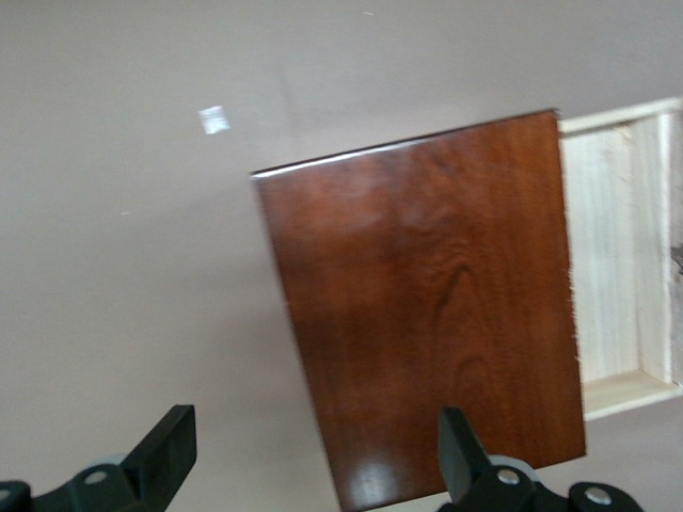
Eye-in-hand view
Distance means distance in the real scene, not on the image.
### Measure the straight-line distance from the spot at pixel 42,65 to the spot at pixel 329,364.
0.487 metres.

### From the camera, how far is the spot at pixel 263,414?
0.606 metres.

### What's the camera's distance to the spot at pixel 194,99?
0.507 metres.

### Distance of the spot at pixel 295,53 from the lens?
0.505 metres.

